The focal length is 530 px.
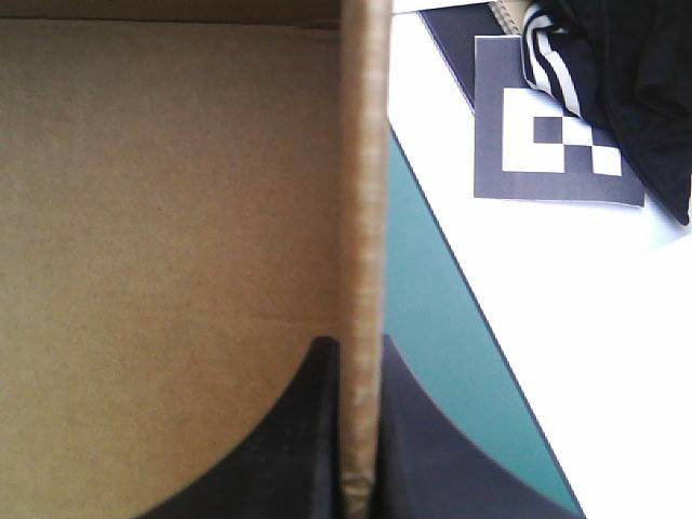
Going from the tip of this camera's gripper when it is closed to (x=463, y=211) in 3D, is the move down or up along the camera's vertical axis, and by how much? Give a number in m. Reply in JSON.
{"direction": "up", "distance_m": 0.045}

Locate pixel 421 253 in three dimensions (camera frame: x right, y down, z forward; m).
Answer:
(0.039, 0.010, 0.277)

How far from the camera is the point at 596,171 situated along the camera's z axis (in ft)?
1.02

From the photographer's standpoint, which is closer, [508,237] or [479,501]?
[479,501]

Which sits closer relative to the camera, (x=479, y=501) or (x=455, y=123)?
(x=479, y=501)

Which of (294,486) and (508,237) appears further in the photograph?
(508,237)

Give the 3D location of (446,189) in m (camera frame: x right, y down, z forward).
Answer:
(0.056, -0.025, 0.296)

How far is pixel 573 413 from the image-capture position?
0.891 ft

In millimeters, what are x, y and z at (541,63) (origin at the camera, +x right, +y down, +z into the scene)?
(118, -103, 324)

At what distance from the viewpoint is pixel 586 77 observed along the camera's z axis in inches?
12.64

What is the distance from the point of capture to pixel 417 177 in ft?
0.95

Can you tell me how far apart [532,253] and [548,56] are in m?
0.12

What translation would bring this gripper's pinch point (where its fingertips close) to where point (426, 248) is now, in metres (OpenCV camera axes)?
(0.041, -0.025, 0.155)

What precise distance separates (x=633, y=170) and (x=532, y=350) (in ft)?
0.41

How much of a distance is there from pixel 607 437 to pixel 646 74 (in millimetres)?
205

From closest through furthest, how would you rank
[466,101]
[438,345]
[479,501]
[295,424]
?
[479,501] → [295,424] → [438,345] → [466,101]

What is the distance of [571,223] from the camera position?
300 millimetres

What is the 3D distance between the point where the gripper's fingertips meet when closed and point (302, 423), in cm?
4.1

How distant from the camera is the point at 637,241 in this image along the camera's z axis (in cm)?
30.1

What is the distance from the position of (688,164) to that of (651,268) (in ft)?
0.23

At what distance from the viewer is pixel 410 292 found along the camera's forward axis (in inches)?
10.67

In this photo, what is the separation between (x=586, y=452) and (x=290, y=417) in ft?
0.78

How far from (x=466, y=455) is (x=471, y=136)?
255mm

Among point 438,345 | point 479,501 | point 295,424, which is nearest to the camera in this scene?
point 479,501

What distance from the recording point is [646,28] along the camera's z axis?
32.5 cm

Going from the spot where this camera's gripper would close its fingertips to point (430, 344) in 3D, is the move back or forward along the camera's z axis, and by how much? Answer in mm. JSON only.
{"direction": "forward", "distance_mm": 143}

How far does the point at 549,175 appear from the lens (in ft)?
1.01
